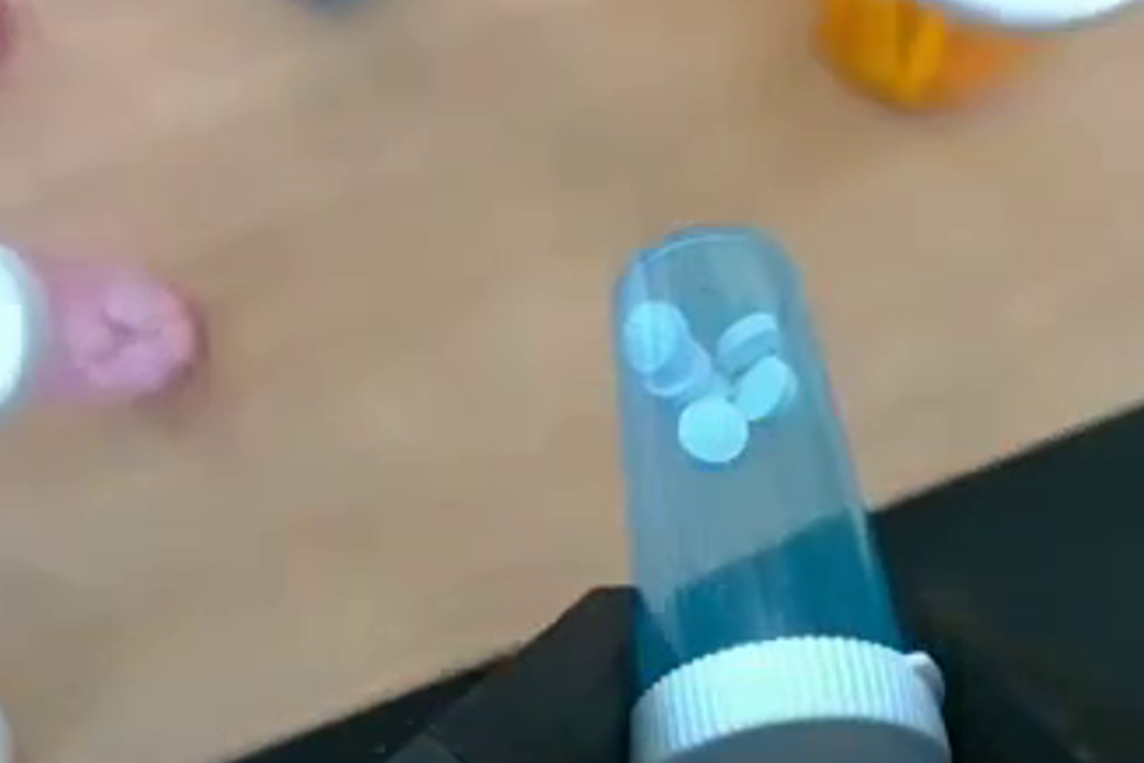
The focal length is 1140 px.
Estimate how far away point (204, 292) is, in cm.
19.9
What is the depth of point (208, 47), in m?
0.20
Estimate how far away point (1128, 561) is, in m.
0.25
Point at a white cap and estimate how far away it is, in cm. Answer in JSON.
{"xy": [792, 750], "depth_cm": 8.4}
